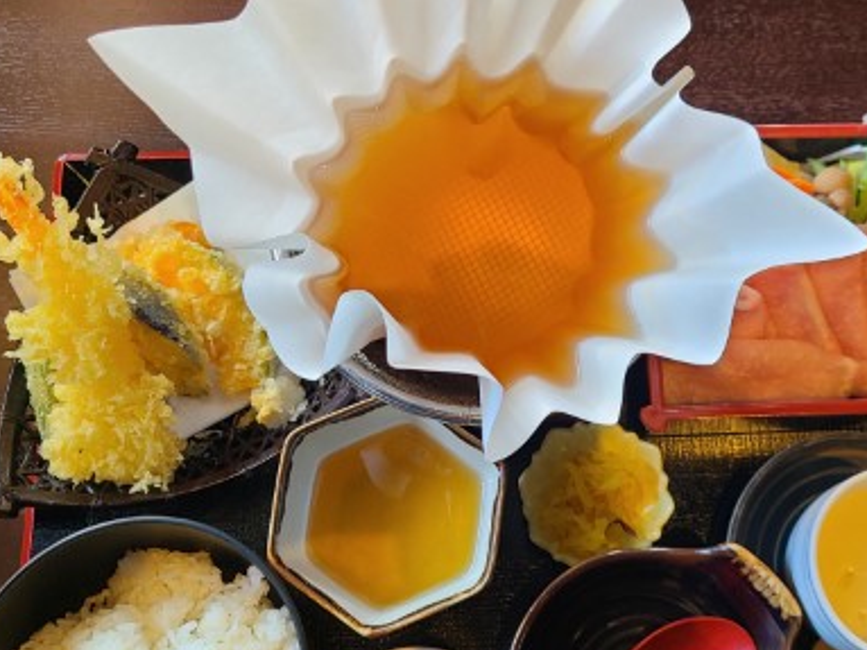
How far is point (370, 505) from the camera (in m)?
0.463
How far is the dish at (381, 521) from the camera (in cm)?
48.4
